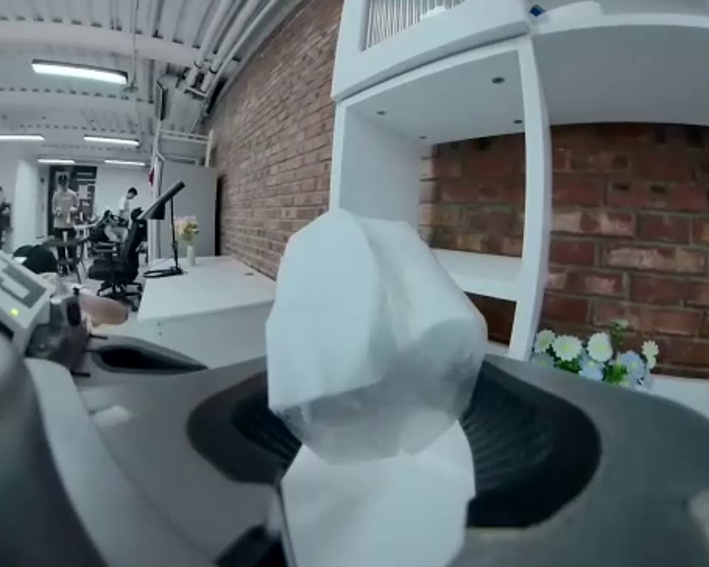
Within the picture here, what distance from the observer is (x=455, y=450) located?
0.28 metres

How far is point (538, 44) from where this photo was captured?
11.0 cm

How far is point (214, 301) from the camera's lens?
0.87 metres

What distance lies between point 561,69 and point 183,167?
7.831 feet

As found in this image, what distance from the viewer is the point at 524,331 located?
0.583ft

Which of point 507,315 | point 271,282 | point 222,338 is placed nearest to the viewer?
point 507,315

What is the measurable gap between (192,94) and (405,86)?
124.49 inches

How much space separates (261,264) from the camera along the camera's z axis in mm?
1384

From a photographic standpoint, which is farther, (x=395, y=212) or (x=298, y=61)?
(x=298, y=61)

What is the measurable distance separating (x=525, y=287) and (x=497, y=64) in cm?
23.1

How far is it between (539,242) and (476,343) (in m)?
0.15

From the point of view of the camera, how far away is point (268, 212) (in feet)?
4.02

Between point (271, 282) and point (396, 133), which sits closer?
point (396, 133)

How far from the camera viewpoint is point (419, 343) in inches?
2.49

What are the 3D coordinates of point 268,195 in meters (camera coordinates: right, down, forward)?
(-0.480, -0.463, 1.210)

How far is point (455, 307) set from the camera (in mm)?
66

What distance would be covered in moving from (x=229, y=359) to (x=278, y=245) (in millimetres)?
581

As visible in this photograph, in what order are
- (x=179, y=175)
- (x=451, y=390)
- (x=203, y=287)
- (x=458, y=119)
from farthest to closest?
(x=179, y=175) > (x=203, y=287) > (x=458, y=119) > (x=451, y=390)

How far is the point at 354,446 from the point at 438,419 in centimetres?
3.2

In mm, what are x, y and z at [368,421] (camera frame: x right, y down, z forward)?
(3, 45, 73)

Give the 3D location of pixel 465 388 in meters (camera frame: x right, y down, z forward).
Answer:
(0.038, 0.039, 0.078)

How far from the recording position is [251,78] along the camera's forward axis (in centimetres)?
138.3

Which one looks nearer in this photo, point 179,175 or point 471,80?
point 471,80
